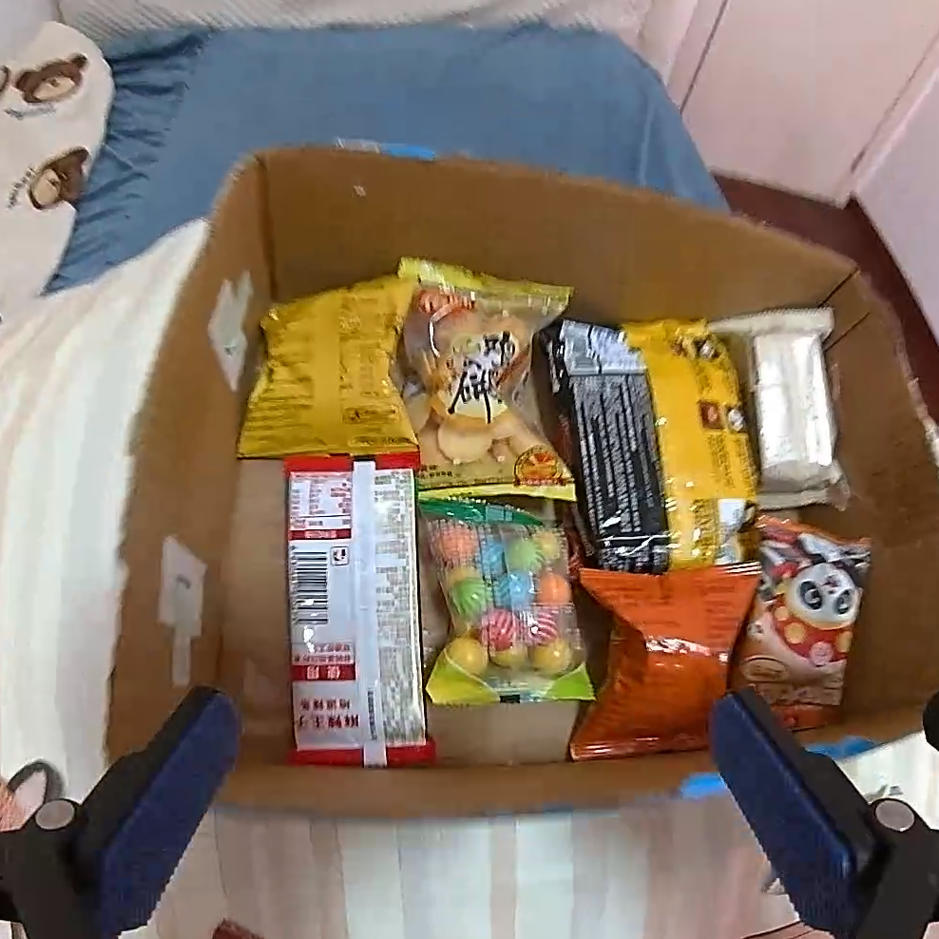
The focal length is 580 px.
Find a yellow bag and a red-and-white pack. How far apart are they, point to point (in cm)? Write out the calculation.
Yellow bag: pixel (324, 376), depth ≈ 24.6 cm
Red-and-white pack: pixel (354, 607), depth ≈ 23.3 cm
Difference in the image plane ≈ 9.9 cm
Depth difference = 24.6 - 23.3 = 1.3 cm
Total distance = √(difference in the image plane² + depth difference²) = √(9.9² + 1.3²) = 10.0 cm
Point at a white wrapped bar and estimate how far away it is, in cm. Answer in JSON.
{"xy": [789, 407], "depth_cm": 26.5}
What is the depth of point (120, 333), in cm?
27.2
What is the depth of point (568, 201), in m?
0.233
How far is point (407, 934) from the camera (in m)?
0.219
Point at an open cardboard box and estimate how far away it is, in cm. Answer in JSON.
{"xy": [659, 237], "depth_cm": 24.6}
